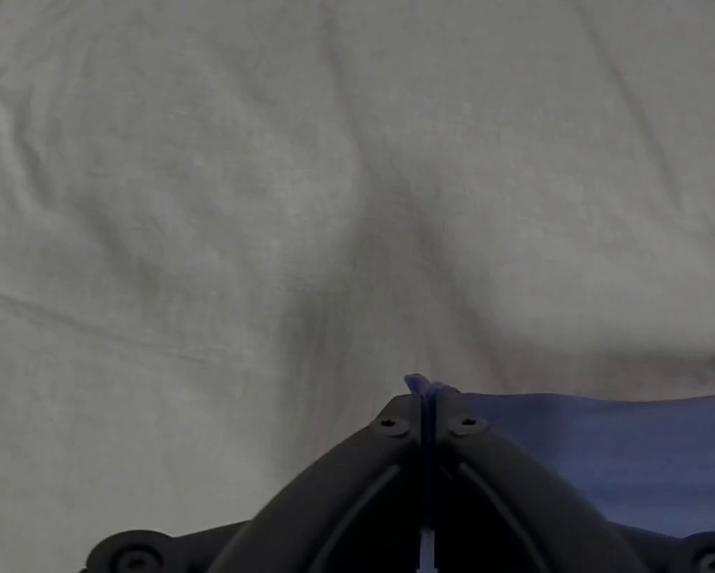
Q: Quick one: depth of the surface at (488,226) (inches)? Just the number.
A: 9.0
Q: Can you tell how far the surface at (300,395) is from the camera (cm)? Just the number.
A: 19.7
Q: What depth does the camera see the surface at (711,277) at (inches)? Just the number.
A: 8.4
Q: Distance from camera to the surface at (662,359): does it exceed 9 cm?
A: yes
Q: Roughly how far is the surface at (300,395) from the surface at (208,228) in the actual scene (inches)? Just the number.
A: 4.3
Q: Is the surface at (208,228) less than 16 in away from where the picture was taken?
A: yes
